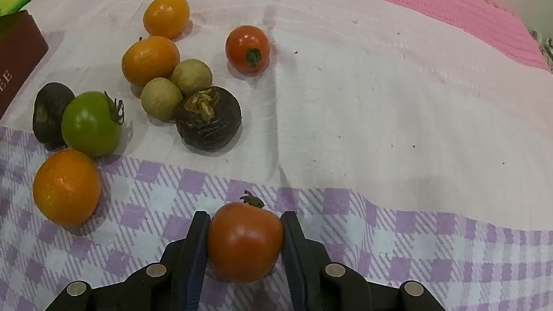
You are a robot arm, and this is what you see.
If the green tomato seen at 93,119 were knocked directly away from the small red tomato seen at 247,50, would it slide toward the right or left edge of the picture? Left
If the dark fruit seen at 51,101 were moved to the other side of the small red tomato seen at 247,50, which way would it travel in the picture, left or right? Right
